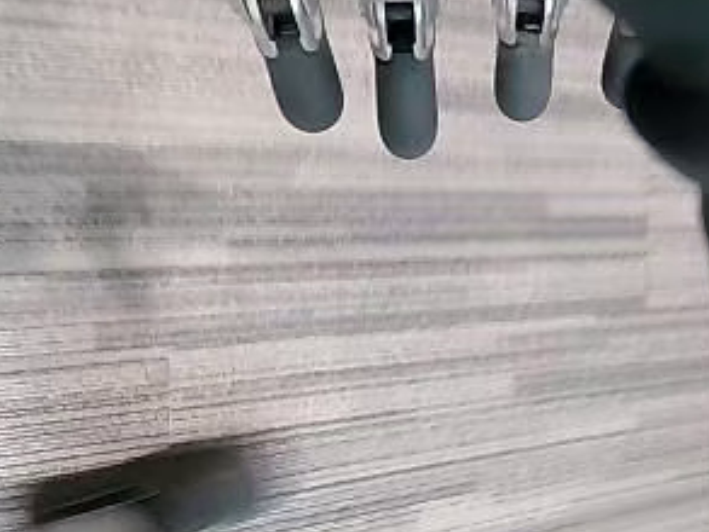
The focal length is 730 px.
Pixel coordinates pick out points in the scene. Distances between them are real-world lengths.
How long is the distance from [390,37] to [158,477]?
1.644ft

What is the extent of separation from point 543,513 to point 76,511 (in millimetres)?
425

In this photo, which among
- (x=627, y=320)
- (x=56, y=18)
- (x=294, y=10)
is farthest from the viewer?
(x=627, y=320)

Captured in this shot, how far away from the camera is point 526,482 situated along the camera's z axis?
0.708 m

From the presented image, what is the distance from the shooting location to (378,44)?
157mm

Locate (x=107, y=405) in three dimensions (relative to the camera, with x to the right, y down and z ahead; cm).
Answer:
(-17.8, 10.2, 57.0)

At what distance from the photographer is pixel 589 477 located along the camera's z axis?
737 millimetres

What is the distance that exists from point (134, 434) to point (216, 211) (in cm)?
17.8

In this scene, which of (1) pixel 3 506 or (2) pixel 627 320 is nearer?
(1) pixel 3 506

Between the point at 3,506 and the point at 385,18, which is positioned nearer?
the point at 385,18

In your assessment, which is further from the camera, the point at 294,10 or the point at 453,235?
the point at 453,235

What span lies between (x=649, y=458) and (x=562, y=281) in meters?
0.236

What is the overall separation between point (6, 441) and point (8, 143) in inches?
8.19

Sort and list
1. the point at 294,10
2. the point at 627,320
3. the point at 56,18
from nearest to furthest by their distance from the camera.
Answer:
the point at 294,10, the point at 56,18, the point at 627,320

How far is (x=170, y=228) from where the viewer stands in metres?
0.574

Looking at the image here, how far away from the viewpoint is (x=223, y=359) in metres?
0.596

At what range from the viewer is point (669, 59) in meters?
0.061

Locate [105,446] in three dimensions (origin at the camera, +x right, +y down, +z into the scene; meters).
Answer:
(-0.180, 0.133, 0.573)

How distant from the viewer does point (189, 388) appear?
58.9 centimetres

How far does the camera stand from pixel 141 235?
0.567m

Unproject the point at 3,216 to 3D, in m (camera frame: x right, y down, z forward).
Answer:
(-0.239, -0.035, 0.540)

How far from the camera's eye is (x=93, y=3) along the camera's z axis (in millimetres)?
544

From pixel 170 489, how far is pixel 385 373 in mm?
192
